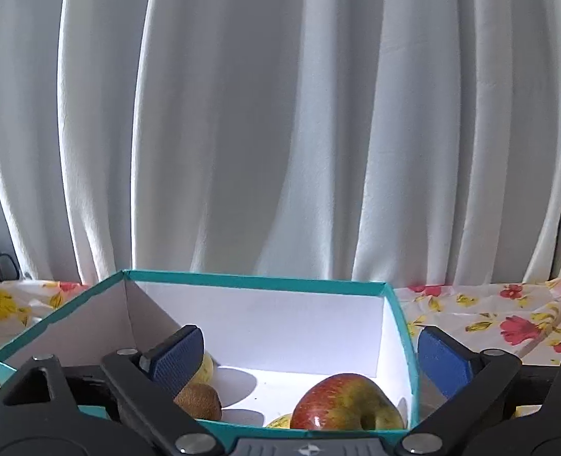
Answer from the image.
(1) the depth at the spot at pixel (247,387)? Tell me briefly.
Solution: Depth: 0.365 meters.
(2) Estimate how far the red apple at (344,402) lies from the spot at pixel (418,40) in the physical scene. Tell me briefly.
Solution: 0.490 meters or so.
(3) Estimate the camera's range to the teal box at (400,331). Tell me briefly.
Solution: Roughly 0.274 meters from the viewpoint.
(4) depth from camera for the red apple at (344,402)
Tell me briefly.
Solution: Looks like 0.189 meters.
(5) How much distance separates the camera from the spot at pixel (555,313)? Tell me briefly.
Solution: It's roughly 0.443 meters from the lens.
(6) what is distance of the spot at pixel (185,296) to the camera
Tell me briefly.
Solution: That's 0.390 meters.
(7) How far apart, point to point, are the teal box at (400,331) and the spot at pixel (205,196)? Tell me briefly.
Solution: Approximately 0.356 meters.
